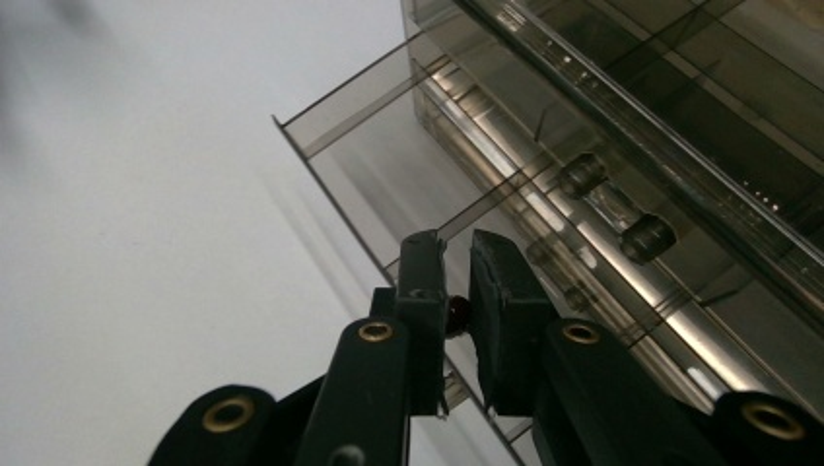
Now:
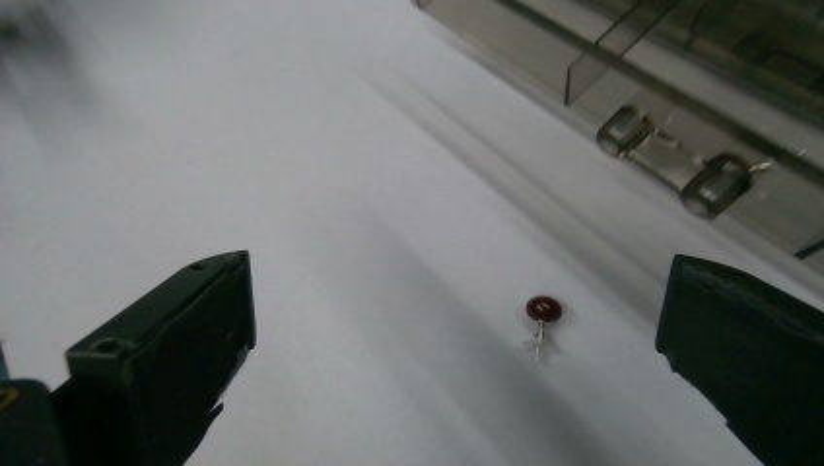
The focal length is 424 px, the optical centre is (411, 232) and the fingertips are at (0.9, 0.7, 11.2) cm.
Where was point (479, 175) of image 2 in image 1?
[338, 298]
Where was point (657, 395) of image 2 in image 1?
out of view
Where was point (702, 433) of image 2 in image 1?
out of view
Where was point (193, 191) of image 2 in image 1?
[101, 263]
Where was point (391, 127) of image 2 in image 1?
[279, 238]
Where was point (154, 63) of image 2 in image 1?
[82, 121]
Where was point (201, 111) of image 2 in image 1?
[118, 183]
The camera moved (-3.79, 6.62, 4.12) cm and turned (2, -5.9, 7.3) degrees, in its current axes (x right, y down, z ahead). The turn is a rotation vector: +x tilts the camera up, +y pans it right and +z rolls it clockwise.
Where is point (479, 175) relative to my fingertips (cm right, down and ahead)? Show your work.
Match in image 1: (338, 298)
Lens distortion: small
Without the rotation = (338, 298) rotated by (-2, 5.9, -7.3) degrees = (392, 318)
Shift in y = 318 − 175 = 143 px
Pixels from centre = 318 − 232 = 86 px
Depth = (focal length × move down − pixels from centre × move ahead) / shift = (424 × 6.62 − 86 × 4.12) / 143 = (2806.88 − 354.32) / 143 = 2452.56 / 143 = 17.2 cm
Right of the camera = (x − centre x) × depth / focal length = (479 − 411) × 17.2 / 424 = 2.8 cm
Down from the camera = (y − centre y) × depth / focal length = (175 − 232) × 17.2 / 424 = -2.3 cm
Offset = (right, down, depth) − fingertips = (2.8, -2.3, 17.2) − (0.9, 0.7, 11.2) = (1.9, -3.0, 6.0) cm
Between the fingers? no
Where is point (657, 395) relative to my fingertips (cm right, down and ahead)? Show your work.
Match in image 1: out of view, so can't triangulate
Depth by eye ≈ 12.4 cm
Right of the camera = (x − centre x) × depth / focal length = (657 − 411) × 12.4 / 424 = 7.2 cm
Down from the camera = (y − centre y) × depth / focal length = (395 − 232) × 12.4 / 424 = 4.8 cm
Offset = (right, down, depth) − fingertips = (7.2, 4.8, 12.4) − (0.9, 0.7, 11.2) = (6.3, 4.1, 1.2) cm
Between the fingers? no
